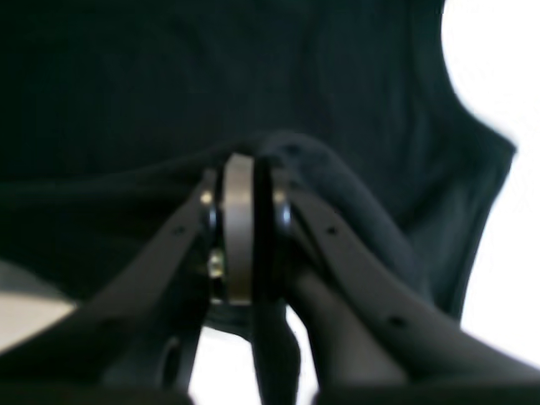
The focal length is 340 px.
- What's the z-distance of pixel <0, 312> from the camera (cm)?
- About 26.3 centimeters
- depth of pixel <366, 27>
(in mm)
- About 290 millimeters
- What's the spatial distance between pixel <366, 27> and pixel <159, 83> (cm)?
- About 18.6 centimeters
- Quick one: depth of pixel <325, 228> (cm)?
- About 8.4 centimeters
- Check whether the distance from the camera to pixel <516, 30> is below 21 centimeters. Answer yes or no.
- No
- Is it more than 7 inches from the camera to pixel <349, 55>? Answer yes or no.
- Yes
